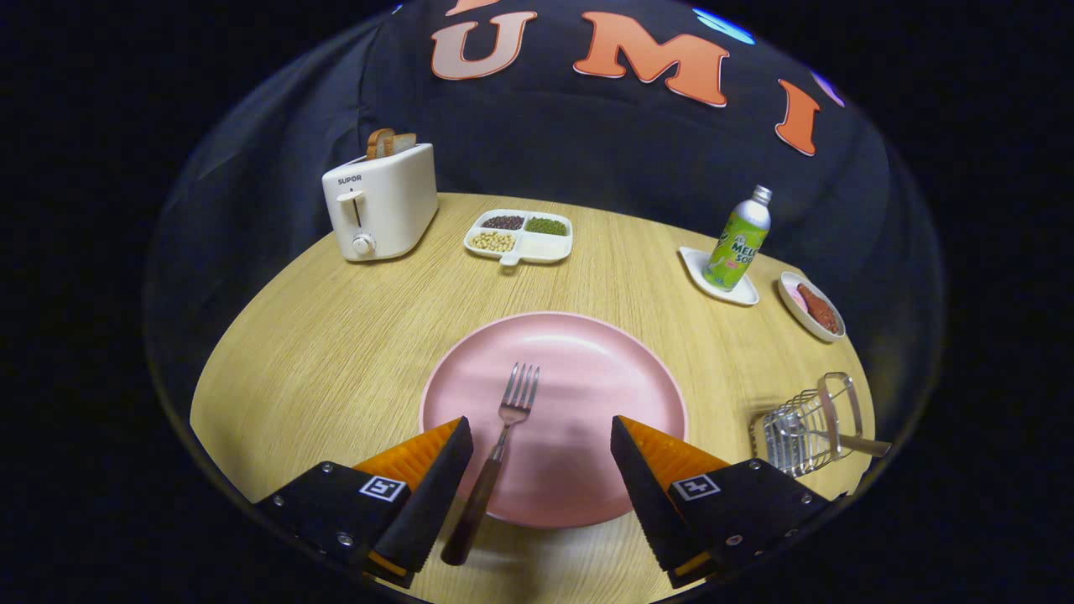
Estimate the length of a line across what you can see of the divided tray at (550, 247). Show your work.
Physical size ≈ 15.8 cm
Edges: (464, 237), (572, 237)
Size in pixels = 572 - 464 = 108 px
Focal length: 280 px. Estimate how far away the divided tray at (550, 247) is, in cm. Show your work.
Distance from the camera = focal length · physical size / size in pixels = 280 · 15.8 / 108 = 41.0 cm
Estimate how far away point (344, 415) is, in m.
0.176
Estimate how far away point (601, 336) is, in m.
0.253
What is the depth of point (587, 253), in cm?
39.8
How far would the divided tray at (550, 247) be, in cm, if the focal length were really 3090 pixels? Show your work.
Distance from the camera = focal length · physical size / size in pixels = 3090 · 15.8 / 108 = 452.1 cm
